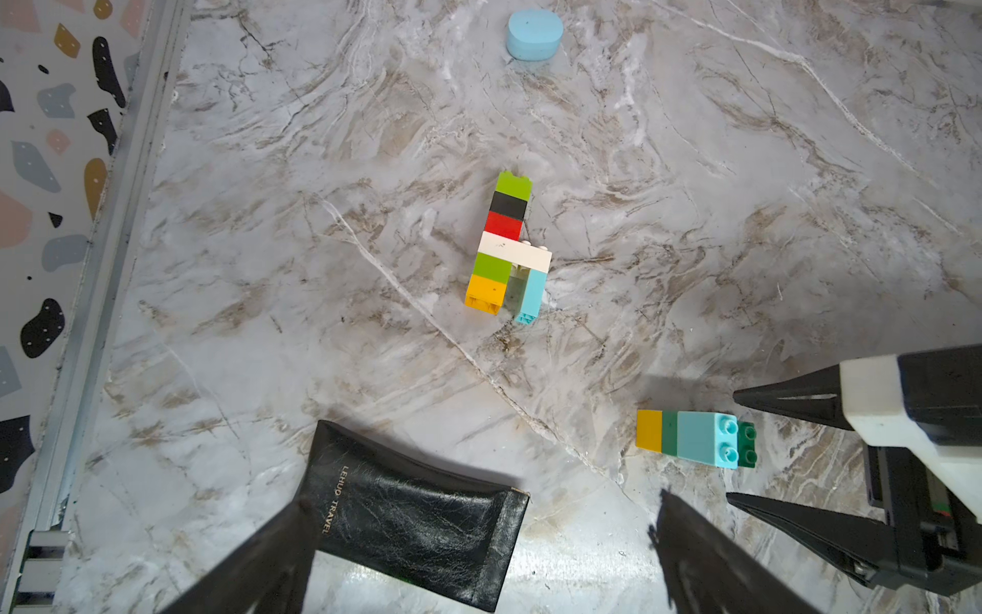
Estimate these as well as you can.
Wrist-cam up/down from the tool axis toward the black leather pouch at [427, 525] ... Down.
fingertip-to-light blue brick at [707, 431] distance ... 21.8 centimeters.
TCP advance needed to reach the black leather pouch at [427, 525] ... 10.9 centimeters.
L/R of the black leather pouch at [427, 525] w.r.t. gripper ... Left.
